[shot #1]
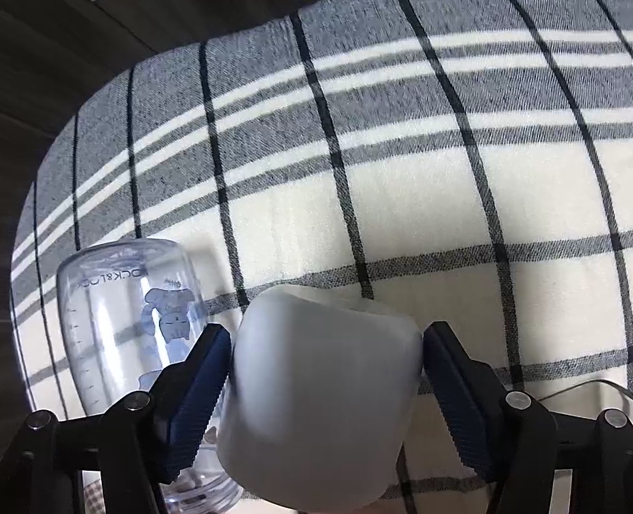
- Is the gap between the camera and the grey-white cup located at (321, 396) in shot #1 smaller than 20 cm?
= Yep.
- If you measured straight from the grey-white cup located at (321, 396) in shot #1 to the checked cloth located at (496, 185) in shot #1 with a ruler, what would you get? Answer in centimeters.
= 11.2
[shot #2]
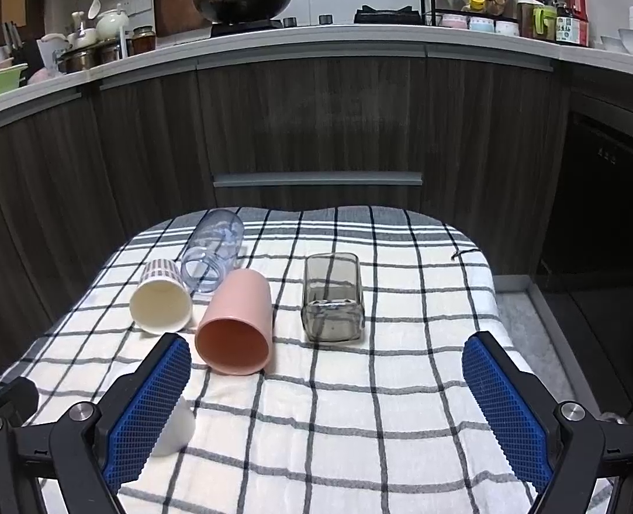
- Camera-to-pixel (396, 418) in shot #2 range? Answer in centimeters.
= 29.2
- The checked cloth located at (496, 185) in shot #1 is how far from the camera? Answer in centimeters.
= 14.0
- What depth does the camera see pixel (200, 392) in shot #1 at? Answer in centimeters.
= 9.2
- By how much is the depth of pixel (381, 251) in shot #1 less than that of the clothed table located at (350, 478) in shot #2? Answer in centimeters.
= 9.2
